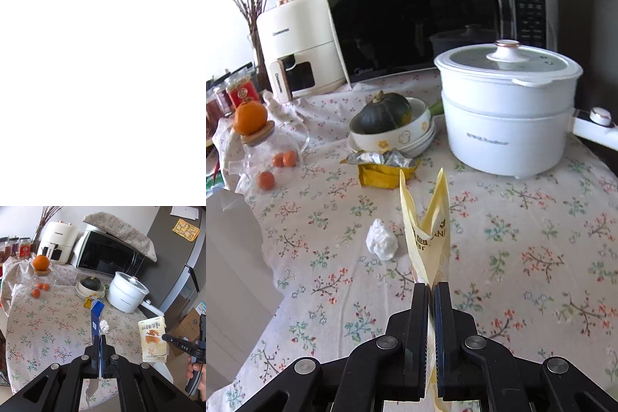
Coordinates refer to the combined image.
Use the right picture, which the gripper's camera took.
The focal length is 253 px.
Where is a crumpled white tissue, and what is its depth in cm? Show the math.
Position in the image: (380, 242)
Opposite edges: (368, 231), (396, 250)
Size in pixels = sqrt((396 - 368)**2 + (250 - 231)**2) = 34 px
Real size ~ 4.7 cm
Depth = focal length * real size / size in pixels = 253 * 4.7 / 34 = 35.0 cm
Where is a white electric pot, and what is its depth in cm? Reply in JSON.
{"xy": [506, 111], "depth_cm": 34.5}
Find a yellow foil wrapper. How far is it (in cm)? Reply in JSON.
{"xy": [383, 169], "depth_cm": 42.5}
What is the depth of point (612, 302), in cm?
24.4
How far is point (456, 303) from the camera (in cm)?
28.2
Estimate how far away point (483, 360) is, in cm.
6.9
